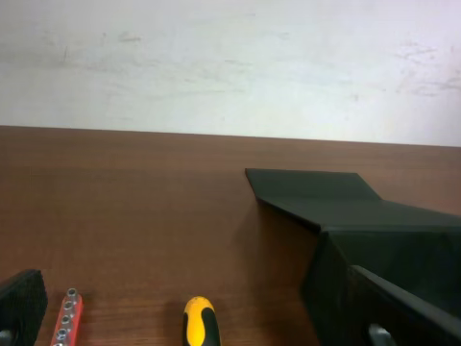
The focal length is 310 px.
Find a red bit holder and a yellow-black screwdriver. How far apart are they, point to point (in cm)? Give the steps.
Red bit holder: pixel (71, 311), depth ~ 25.3 cm
Yellow-black screwdriver: pixel (201, 328), depth ~ 23.5 cm
Gap in the image plane ~ 10.6 cm
Depth gap = 25.3 - 23.5 = 1.8 cm
Distance = sqrt(gap in the image plane**2 + depth gap**2) = sqrt(10.6**2 + 1.8**2) = 10.8 cm
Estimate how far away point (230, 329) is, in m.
0.272
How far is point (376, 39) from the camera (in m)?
0.583
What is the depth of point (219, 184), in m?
0.479
